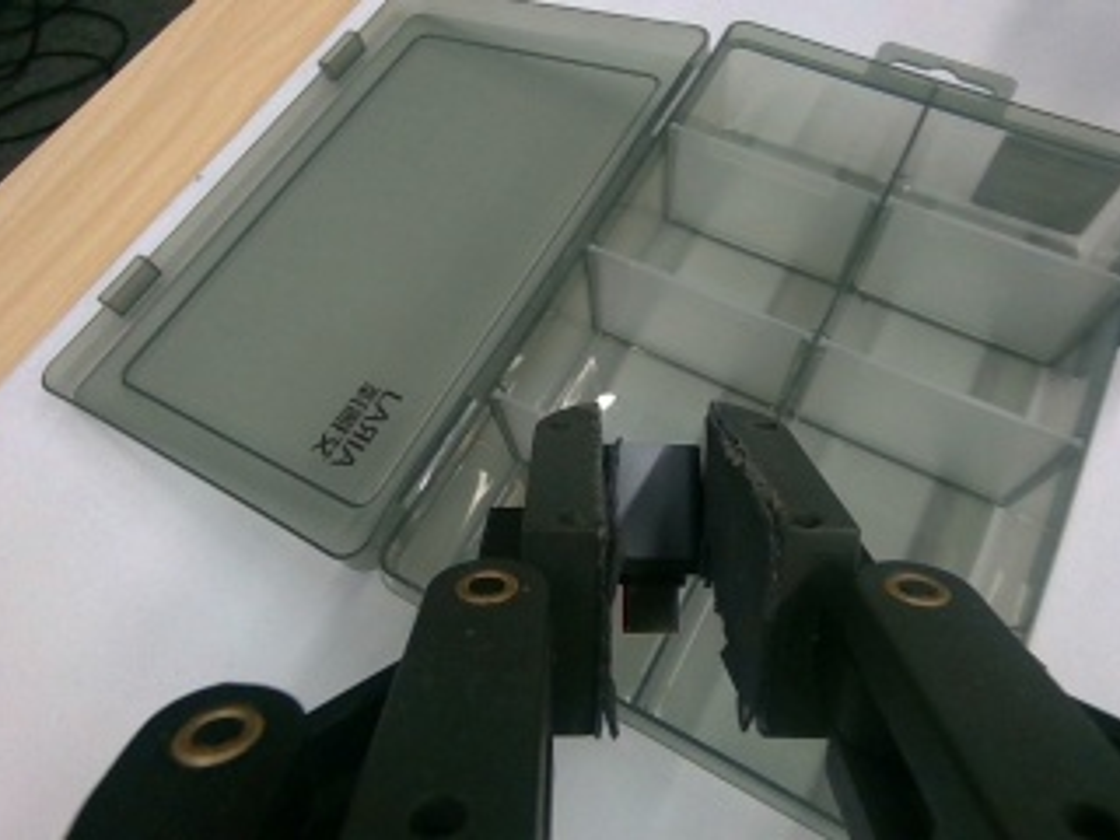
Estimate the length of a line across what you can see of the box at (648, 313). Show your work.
Actual size: about 28.3 cm
Edge pixels: (130, 266), (1113, 356)
Size in the image = sqrt((1113 - 130)^2 + (356 - 266)^2) = 987 px
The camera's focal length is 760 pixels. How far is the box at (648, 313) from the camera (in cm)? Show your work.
Depth = focal length * actual size / size in the image = 760 * 28.3 / 987 = 21.8 cm
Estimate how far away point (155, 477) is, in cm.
22.7
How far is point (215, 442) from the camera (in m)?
0.22
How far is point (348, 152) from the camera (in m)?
0.27
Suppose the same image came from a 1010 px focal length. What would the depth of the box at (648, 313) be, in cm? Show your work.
Depth = focal length * actual size / size in the image = 1010 * 28.3 / 987 = 29.0 cm
